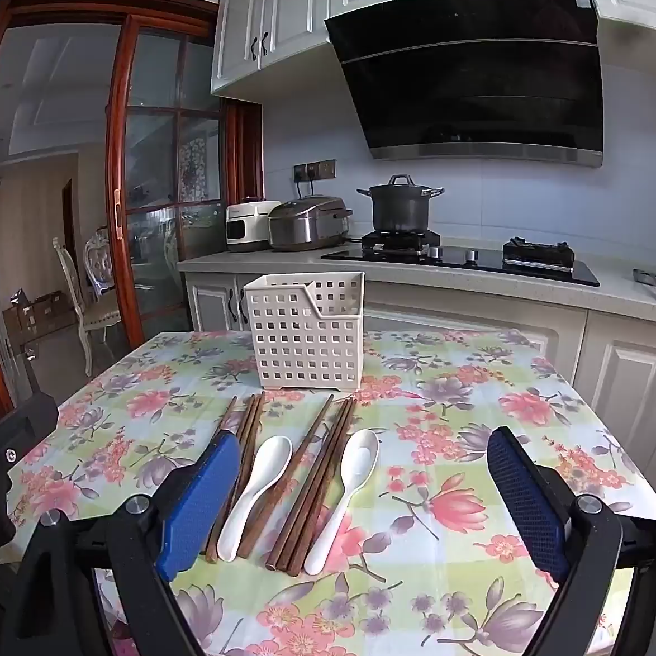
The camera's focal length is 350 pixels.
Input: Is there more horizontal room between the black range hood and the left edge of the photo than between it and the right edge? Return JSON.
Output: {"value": "yes"}
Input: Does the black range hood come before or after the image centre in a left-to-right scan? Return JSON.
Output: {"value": "after"}
